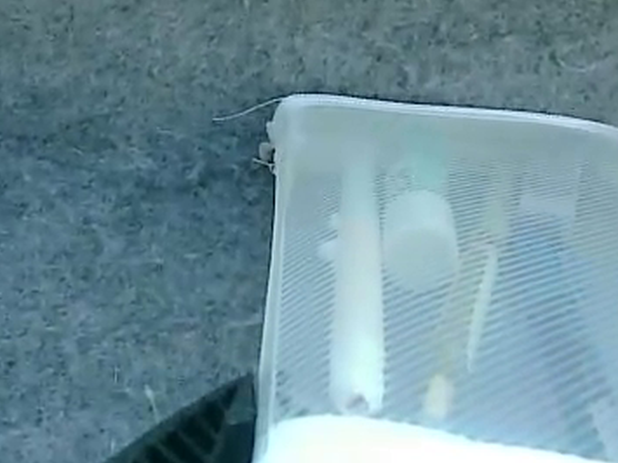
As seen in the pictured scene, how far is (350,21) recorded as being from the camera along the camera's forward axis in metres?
0.266

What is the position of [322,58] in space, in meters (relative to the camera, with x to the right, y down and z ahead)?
(0.004, -0.057, 0.265)

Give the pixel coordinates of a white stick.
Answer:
[356,288]

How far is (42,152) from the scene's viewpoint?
0.257 metres

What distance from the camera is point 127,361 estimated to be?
0.249 m

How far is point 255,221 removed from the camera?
10.11 inches

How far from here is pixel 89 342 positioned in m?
0.249

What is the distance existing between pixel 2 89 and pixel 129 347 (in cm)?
9.5

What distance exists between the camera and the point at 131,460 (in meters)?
0.105

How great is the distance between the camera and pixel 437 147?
0.802ft

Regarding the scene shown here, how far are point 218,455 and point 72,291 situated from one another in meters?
0.156

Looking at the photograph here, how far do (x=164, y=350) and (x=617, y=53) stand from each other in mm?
176

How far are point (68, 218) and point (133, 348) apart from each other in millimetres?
48

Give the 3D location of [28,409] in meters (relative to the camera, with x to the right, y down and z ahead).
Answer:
(-0.090, 0.057, 0.245)

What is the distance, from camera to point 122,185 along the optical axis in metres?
0.257
